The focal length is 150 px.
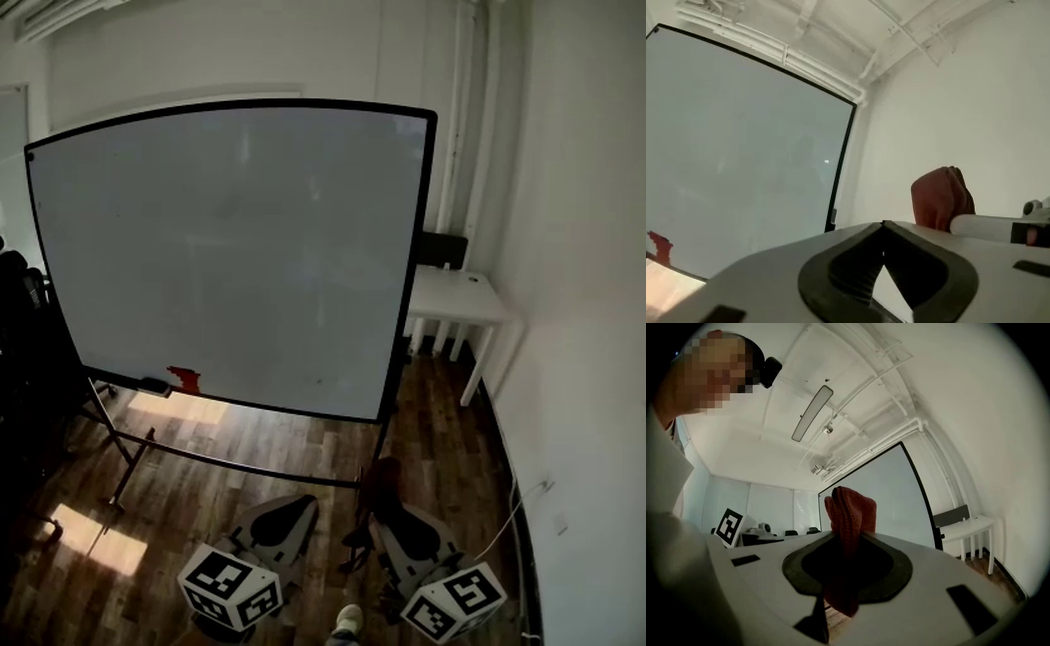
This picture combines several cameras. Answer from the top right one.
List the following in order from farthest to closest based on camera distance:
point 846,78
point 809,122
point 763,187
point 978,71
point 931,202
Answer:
1. point 846,78
2. point 978,71
3. point 809,122
4. point 763,187
5. point 931,202

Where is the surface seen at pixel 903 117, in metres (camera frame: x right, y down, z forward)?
(0.741, -0.592, 1.836)

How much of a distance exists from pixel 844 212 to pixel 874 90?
2379mm

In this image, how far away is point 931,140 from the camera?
4.495ft

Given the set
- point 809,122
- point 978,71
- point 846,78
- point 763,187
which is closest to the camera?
point 763,187

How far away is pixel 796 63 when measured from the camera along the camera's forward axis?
1900 millimetres

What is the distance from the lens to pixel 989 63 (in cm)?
86.6

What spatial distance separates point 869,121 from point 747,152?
231.7 centimetres

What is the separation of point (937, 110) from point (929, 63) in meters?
0.919

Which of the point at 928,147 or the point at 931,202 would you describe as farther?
the point at 928,147

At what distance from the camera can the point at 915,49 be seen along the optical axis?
189.0 centimetres

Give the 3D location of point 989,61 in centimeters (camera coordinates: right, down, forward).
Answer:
(137.6, -102.5, 86.6)

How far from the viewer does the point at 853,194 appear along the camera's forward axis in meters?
2.361

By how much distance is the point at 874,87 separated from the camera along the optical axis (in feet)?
9.214

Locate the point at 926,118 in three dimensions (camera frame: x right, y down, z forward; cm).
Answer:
(88.7, -49.1, 148.8)

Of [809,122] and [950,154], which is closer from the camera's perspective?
[809,122]

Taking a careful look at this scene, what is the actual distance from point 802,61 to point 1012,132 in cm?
255.9

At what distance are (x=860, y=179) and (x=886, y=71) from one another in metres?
2.179

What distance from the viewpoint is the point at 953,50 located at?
1278mm

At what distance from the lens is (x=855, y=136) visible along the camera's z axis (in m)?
2.499

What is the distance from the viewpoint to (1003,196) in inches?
26.42

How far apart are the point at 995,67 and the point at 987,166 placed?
100.9 cm

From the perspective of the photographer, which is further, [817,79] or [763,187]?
[817,79]
